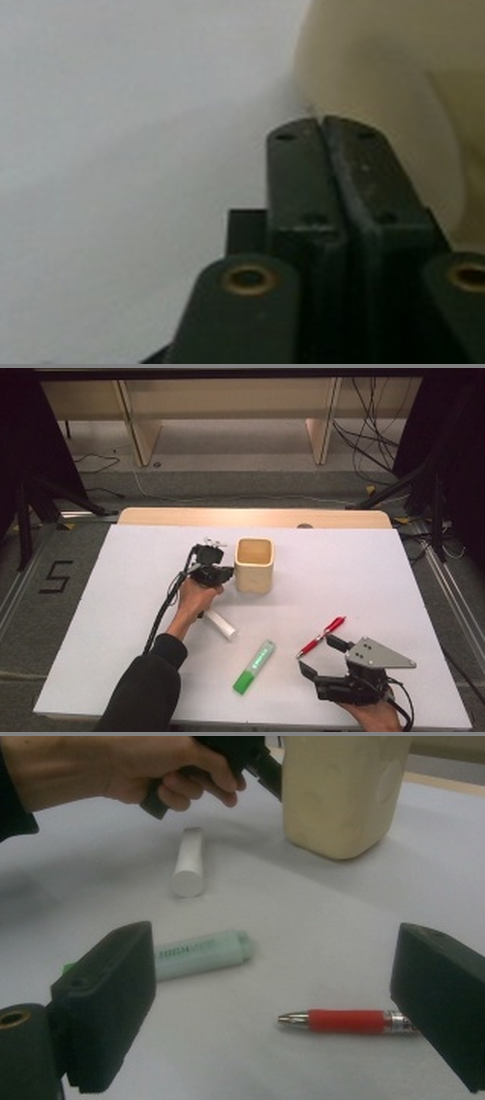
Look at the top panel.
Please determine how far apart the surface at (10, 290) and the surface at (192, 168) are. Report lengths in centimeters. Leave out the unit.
4.3
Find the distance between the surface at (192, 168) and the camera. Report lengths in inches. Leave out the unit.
5.6
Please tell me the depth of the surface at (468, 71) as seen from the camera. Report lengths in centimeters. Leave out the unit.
8.7
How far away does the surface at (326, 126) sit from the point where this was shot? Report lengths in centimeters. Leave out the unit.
11.2
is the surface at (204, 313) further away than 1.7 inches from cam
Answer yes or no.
yes
